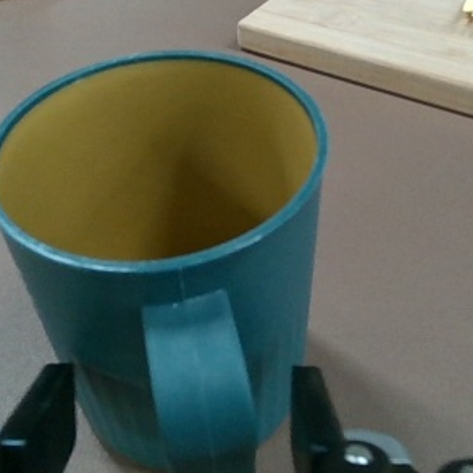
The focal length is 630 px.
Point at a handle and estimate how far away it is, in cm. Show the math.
Location: (194, 354)
Edge pixels: (161, 432), (256, 413)
Apparent span = sqrt((256 - 161)^2 + (432 - 413)^2) = 97 px
True span: about 1.8 cm
Distance from the camera = focal length * true span / apparent span = 630 * 1.8 / 97 = 11.7 cm
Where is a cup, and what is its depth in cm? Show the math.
Location: (152, 183)
Edge pixels: (121, 452), (165, 54)
Apparent span = sqrt((165 - 121)^2 + (452 - 54)^2) = 400 px
True span: about 11.4 cm
Distance from the camera = focal length * true span / apparent span = 630 * 11.4 / 400 = 18.0 cm
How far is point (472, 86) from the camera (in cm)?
30.7
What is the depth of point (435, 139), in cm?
30.1
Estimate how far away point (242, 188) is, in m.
0.193
